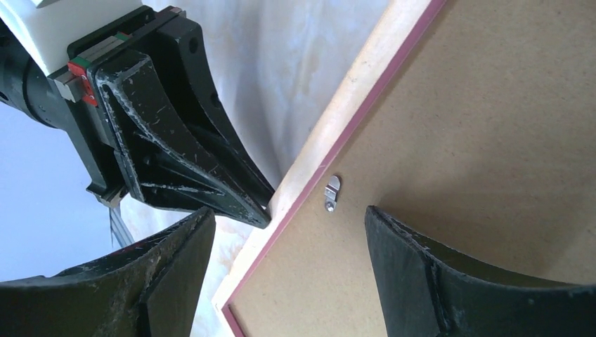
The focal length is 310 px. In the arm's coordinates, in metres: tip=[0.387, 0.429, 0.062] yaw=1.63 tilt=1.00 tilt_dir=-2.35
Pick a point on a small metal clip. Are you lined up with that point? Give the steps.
Small metal clip: at (332, 189)
Spot straight below the gripper: (331, 199)
Error right in the picture: about 0.001 m
Error up in the picture: about 0.007 m
Picture right, in the arm's axes = (cos(yaw), sin(yaw)) = (cos(1.63), sin(1.63)) = (-0.059, 0.998)
Picture up, in the arm's axes = (-sin(yaw), cos(yaw)) = (-0.998, -0.059)
Move = error right * picture right + error up * picture up = 0.001 * (-0.059, 0.998) + 0.007 * (-0.998, -0.059) = (-0.007, 0.001) m
Goal = tip + move = (0.387, 0.429) + (-0.007, 0.001) = (0.380, 0.430) m
Distance to move = sqrt((-0.007)^2 + 0.001^2) = 0.007 m
Lined up (within 0.02 m)? 0.007 < 0.02, so yes
